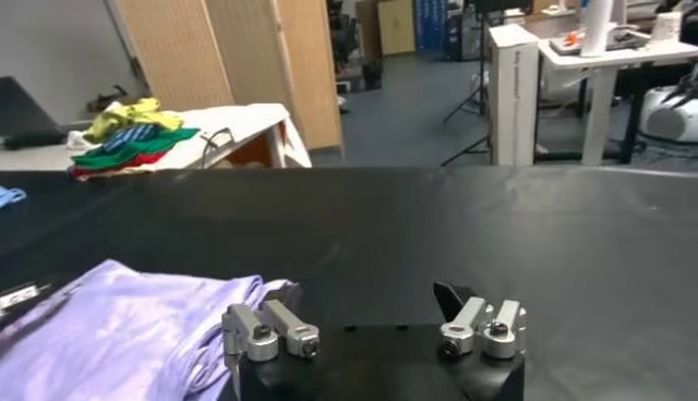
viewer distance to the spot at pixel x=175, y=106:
240.5 cm
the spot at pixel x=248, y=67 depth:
227.6 cm
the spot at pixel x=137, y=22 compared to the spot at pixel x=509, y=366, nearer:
the spot at pixel x=509, y=366
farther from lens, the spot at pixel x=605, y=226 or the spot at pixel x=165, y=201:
the spot at pixel x=165, y=201
